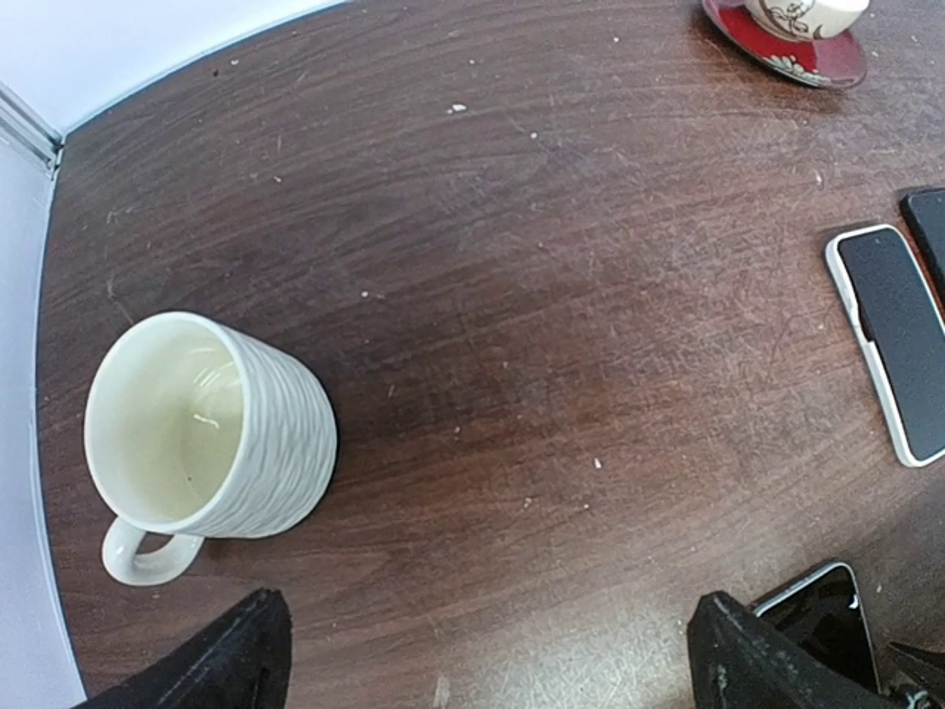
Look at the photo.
If the image were spun a whole turn in its own plane, would the white mug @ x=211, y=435 lie to the right or left of the phone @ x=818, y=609?
a: right
b: left
Answer: b
Once the picture is given a quarter turn to the left, is the phone positioned higher or lower than the white mug?
a: higher
b: lower
Answer: a
